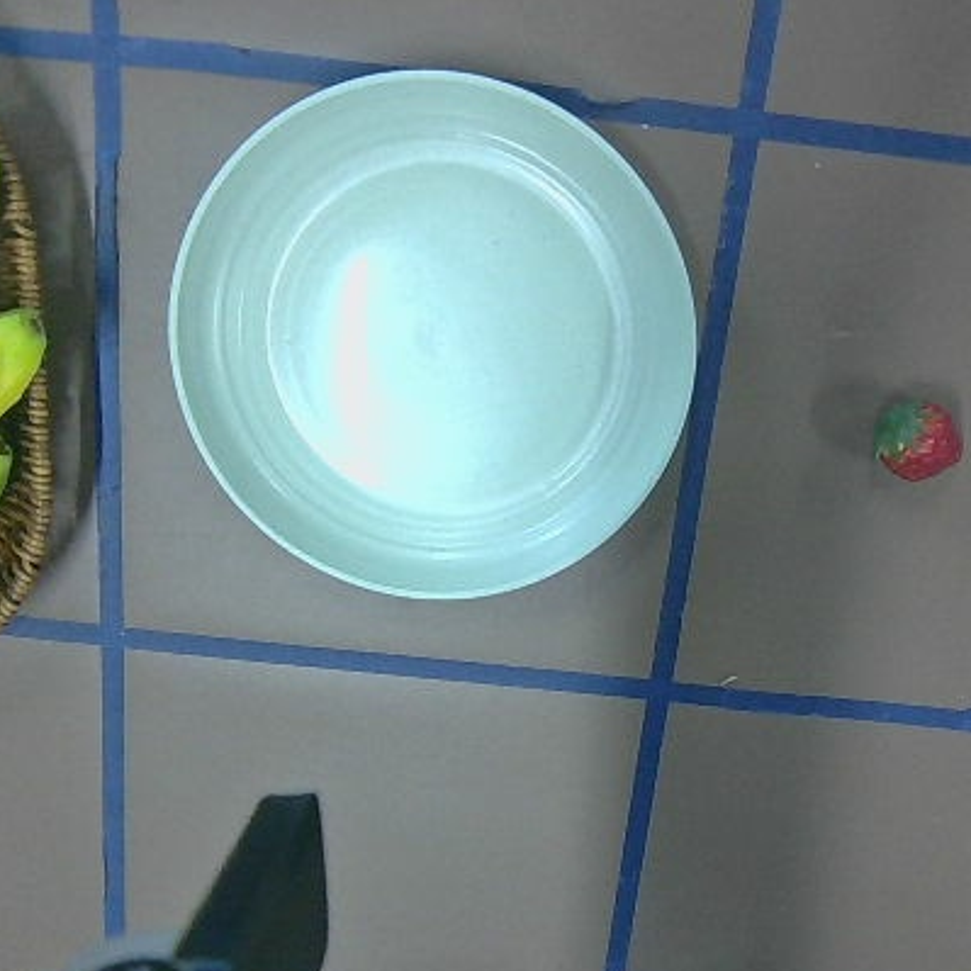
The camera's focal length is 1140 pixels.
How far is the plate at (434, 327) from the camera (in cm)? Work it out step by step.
Physical size ≈ 19.6 cm
Edges: (433, 71), (433, 597)
Size in the image = 597 − 71 = 526 px
Distance = focal length × physical size ÷ size in the image = 1140 × 19.6 ÷ 526 = 42.5 cm
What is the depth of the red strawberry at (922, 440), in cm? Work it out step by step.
Physical size ≈ 3.2 cm
Edges: (874, 440), (960, 440)
Size in the image = 960 − 874 = 86 px
Distance = focal length × physical size ÷ size in the image = 1140 × 3.2 ÷ 86 = 42.4 cm
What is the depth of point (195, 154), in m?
0.426
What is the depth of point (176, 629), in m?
0.489
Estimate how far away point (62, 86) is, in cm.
41.8
